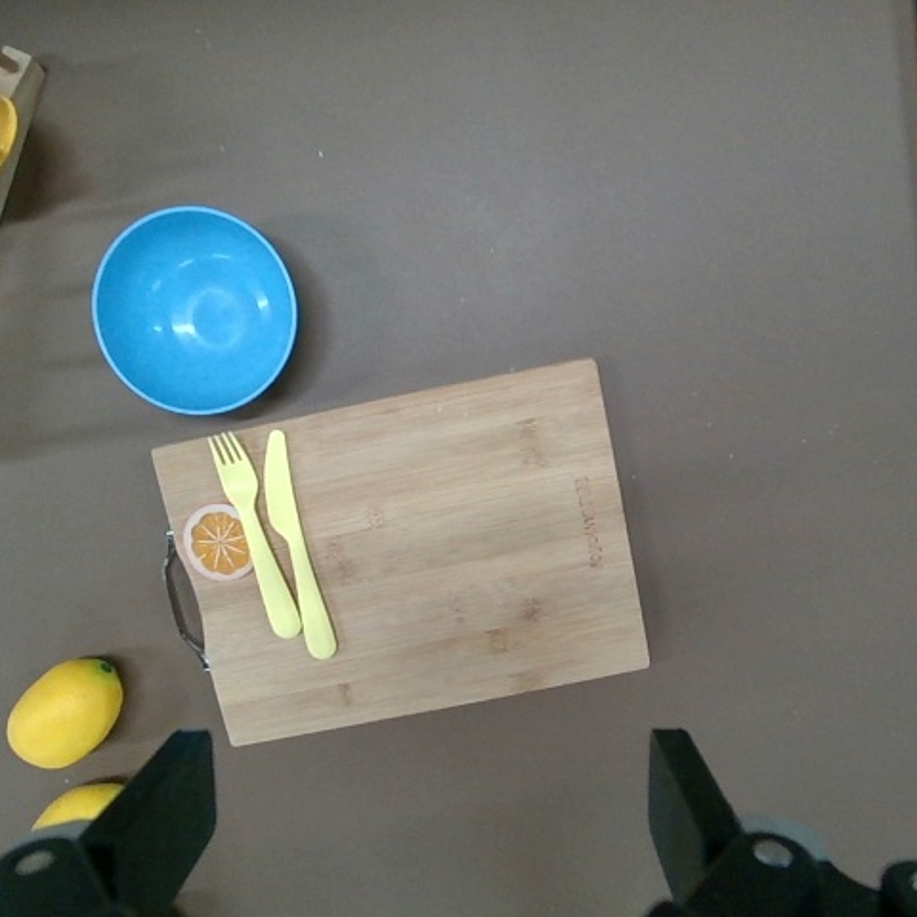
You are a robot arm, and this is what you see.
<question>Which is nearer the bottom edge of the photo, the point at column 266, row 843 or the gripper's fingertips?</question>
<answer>The point at column 266, row 843.</answer>
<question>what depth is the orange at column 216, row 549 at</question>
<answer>54.3 cm.</answer>
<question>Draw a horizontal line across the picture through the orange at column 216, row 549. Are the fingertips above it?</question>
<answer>No.</answer>
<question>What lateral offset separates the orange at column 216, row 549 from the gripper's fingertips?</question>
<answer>Left by 18.4 cm.</answer>
